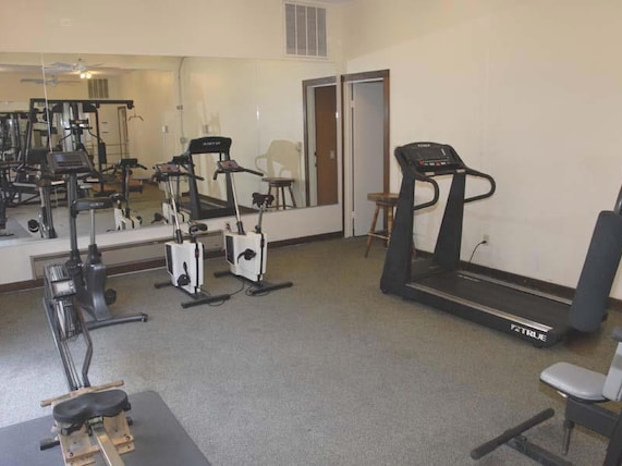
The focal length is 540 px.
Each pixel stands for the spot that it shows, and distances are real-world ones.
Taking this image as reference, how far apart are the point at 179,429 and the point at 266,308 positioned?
1961mm

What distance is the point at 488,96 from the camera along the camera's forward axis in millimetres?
5458

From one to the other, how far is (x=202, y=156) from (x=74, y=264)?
7.76ft

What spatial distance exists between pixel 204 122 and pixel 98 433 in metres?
4.52

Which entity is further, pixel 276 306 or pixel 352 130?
pixel 352 130

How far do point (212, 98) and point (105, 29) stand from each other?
141 centimetres

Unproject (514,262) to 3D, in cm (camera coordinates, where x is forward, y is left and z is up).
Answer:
(544, -204, -30)

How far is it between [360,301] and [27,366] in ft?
9.12

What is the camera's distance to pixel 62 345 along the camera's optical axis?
310 centimetres

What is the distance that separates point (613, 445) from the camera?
83.6 inches

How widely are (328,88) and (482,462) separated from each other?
18.5 feet

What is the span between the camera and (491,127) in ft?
17.9

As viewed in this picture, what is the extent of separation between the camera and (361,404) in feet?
10.6

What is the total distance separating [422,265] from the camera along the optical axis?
17.9 feet

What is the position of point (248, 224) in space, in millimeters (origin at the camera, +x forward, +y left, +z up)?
(6907, 793, 104)

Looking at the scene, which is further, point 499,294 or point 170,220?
point 170,220

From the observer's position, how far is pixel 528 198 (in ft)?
17.1

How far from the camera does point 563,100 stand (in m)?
4.81

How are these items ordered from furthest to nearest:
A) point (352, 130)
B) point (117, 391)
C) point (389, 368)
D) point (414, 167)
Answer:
point (352, 130), point (414, 167), point (389, 368), point (117, 391)

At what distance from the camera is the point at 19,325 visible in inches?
181

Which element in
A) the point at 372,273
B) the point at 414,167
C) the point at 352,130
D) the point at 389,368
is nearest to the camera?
the point at 389,368

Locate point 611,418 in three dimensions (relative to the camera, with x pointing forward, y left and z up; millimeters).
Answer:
(2358, -1302, -805)
